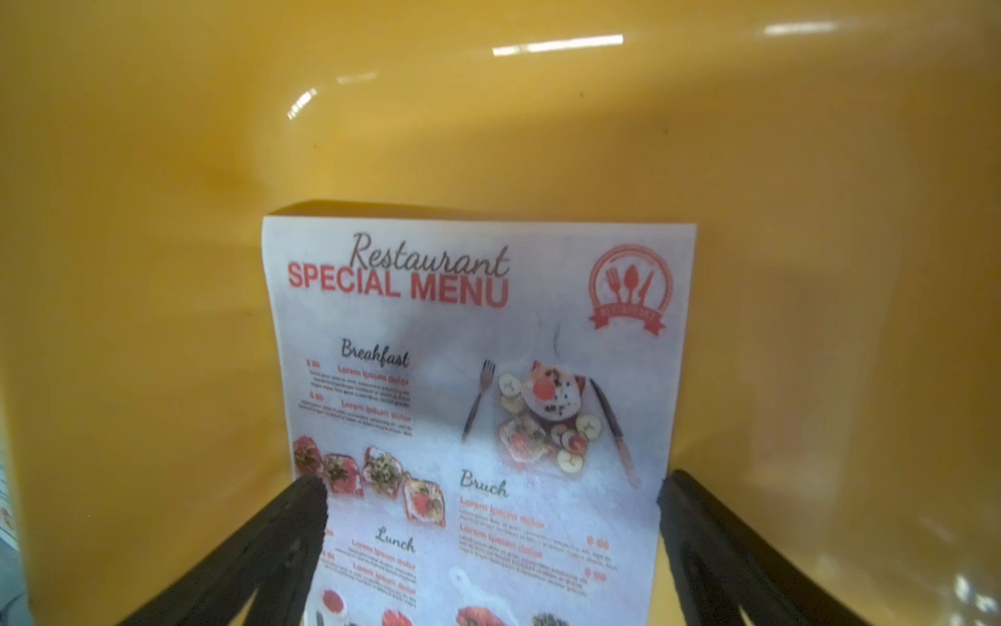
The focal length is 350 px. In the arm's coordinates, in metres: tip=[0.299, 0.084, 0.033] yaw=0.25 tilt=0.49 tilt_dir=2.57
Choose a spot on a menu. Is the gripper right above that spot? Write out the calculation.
Menu: at (481, 346)
Going straight down, the gripper lands at: (512, 468)
Offset right in the picture ≈ -0.009 m
Offset up in the picture ≈ 0.037 m
Picture right, in the arm's axes = (cos(yaw), sin(yaw)) = (cos(0.25), sin(0.25)) = (0.969, 0.247)
Picture up, in the arm's axes = (-sin(yaw), cos(yaw)) = (-0.247, 0.969)
Move = offset right × picture right + offset up × picture up = -0.009 × (0.969, 0.247) + 0.037 × (-0.247, 0.969) = (-0.018, 0.034) m
Target = tip + move = (0.299, 0.084) + (-0.018, 0.034) = (0.281, 0.118) m
Distance to move = √((-0.018)² + 0.034²) = 0.038 m
Lined up (within 0.02 m)? 0.038 ≥ 0.02, so no
